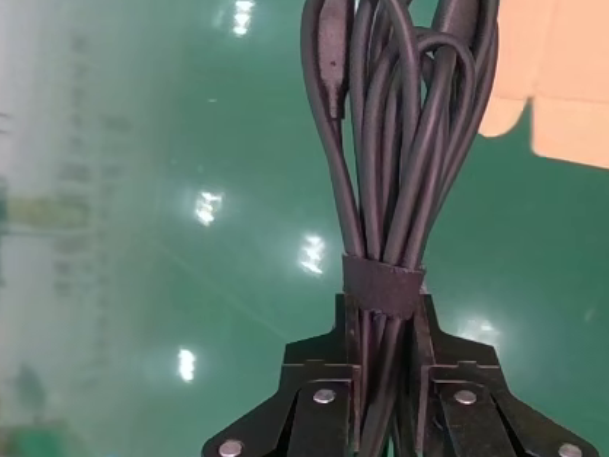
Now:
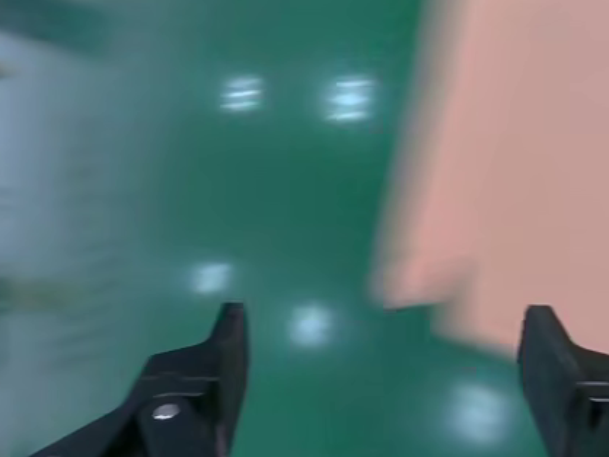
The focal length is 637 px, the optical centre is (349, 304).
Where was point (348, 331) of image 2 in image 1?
hidden
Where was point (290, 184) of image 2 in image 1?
hidden
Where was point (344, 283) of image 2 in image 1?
hidden
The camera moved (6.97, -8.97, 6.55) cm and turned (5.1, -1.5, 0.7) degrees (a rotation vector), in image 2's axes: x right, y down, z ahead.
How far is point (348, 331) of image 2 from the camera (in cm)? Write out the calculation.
In image 1: hidden, so can't triangulate
Estimated depth ~ 60.0 cm
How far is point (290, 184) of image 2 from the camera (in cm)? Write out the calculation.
In image 1: hidden, so can't triangulate
Estimated depth ~ 66.1 cm
